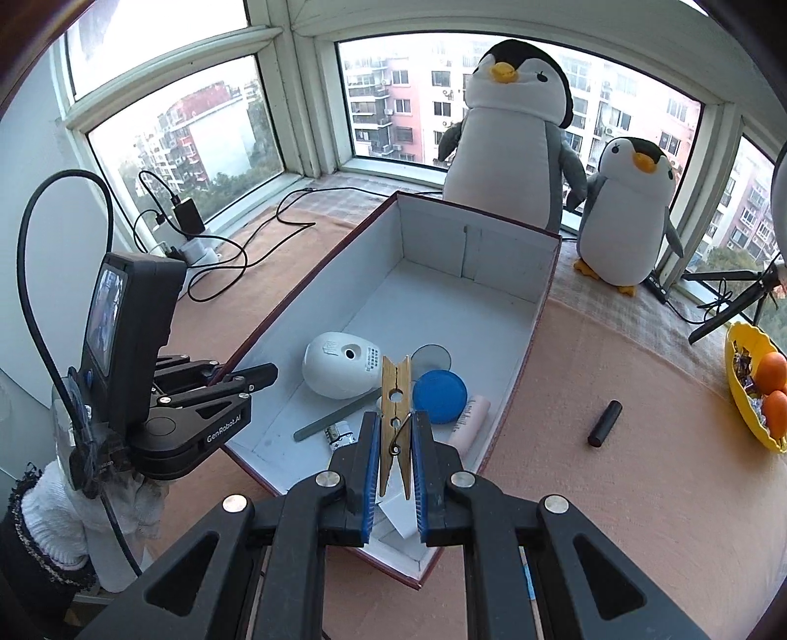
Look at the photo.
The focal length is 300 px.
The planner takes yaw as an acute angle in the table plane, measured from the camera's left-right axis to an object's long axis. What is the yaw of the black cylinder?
40°.

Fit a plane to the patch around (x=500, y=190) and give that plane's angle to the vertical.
14°.

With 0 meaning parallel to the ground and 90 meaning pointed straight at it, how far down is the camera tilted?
51°.

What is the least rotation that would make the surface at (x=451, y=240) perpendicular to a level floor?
1°.

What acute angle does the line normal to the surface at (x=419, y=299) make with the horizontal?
89°.

